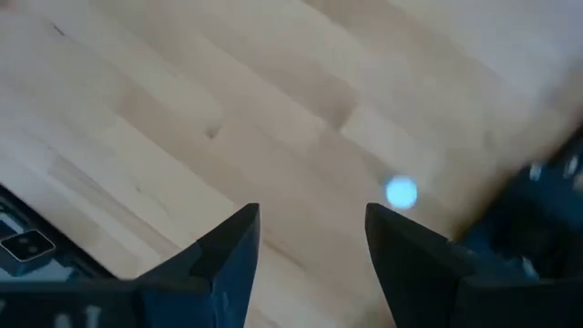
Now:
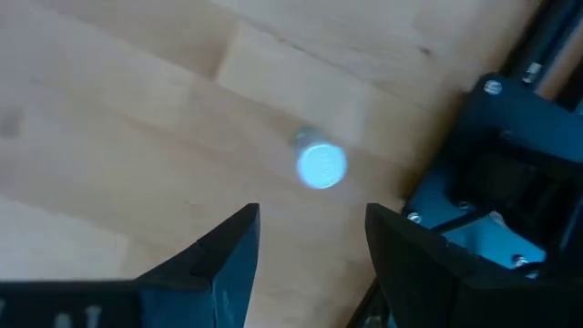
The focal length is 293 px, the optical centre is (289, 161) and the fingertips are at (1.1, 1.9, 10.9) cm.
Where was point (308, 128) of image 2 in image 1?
[396, 174]
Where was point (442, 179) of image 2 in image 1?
[487, 231]
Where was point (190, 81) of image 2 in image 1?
[323, 129]
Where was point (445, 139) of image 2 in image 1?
[494, 201]
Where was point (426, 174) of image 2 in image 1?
[475, 224]
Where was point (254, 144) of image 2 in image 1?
[355, 178]
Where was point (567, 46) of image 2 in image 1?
out of view
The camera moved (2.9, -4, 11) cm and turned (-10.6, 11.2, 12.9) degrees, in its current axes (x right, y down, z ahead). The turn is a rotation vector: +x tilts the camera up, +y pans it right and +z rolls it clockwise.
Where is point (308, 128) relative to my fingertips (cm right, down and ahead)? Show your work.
In image 1: (396, 174)
Lens distortion: small
Without the rotation = (396, 174) rotated by (10.6, -11.2, -12.9) degrees = (330, 103)
Shift in y = 103 - 128 = -25 px
Pixels from centre = 103 - 161 = -58 px
Depth = (focal length × move down - pixels from centre × move ahead) / shift = (293 × (-4) - (-58) × 11) / (-25) = (-1172 - (-638)) / (-25) = -534 / (-25) = 21.4 cm
Right of the camera = (x - centre x) × depth / focal length = (308 - 289) × 21.4 / 293 = 1.4 cm
Down from the camera = (y - centre y) × depth / focal length = (128 - 161) × 21.4 / 293 = -2.4 cm
From the fingertips = (right, down, depth) - fingertips = (1.4, -2.4, 21.4) - (1.1, 1.9, 10.9) = (0.3, -4.3, 10.5) cm
Is that point where the fingertips would close? no
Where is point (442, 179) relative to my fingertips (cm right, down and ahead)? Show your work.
In image 1: (487, 231)
Lens distortion: small
Without the rotation = (487, 231) rotated by (10.6, -11.2, -12.9) degrees = (414, 137)
Shift in y = 137 - 179 = -42 px
Pixels from centre = 137 - 161 = -24 px
Depth = (focal length × move down - pixels from centre × move ahead) / shift = (293 × (-4) - (-24) × 11) / (-42) = (-1172 - (-264)) / (-42) = -908 / (-42) = 21.6 cm
Right of the camera = (x - centre x) × depth / focal length = (442 - 289) × 21.6 / 293 = 11.3 cm
Down from the camera = (y - centre y) × depth / focal length = (179 - 161) × 21.6 / 293 = 1.3 cm
From the fingertips = (right, down, depth) - fingertips = (11.3, 1.3, 21.6) - (1.1, 1.9, 10.9) = (10.2, -0.6, 10.7) cm
Is that point where the fingertips would close? no
